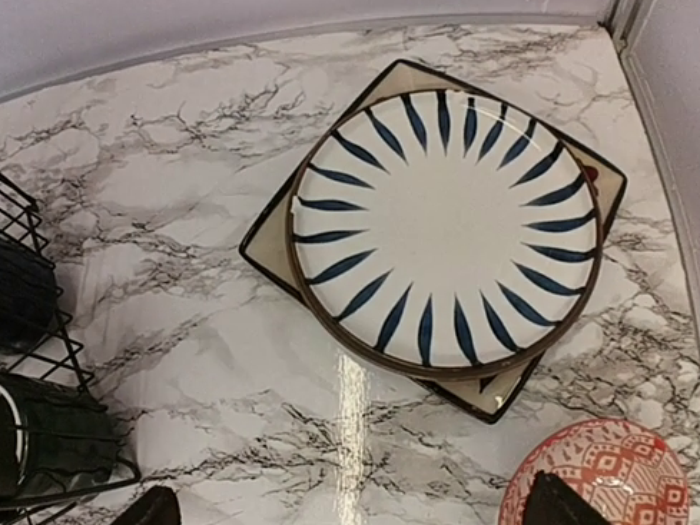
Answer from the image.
Would the gripper fingertips undershoot the square plate seen at <487, 396> given a forward move of 69 millimeters? (yes/no) -> yes
How should the square plate seen at <487, 396> be displaced, using the camera's left/right, up/down and forward/back directions, so that it sits where the striped plate seen at <445, 223> is? -> 21 millimeters to the left, then 108 millimeters up, then 30 millimeters forward
